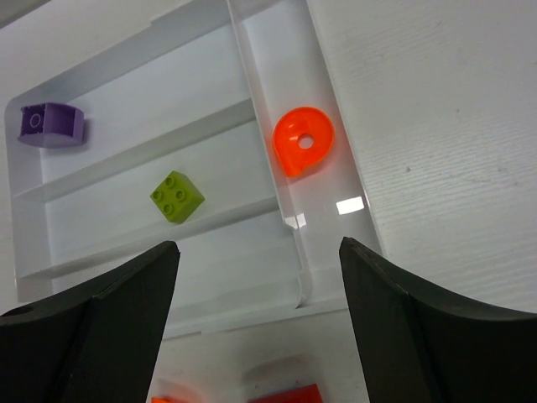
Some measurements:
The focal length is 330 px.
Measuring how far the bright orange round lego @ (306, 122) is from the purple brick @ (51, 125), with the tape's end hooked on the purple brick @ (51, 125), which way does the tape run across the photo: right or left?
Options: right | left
right
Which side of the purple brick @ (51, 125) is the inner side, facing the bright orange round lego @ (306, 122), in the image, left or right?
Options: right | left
right
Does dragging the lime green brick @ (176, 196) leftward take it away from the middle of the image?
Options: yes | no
yes
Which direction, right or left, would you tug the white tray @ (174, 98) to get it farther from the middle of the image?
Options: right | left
left
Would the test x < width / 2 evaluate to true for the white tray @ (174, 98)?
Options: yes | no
yes
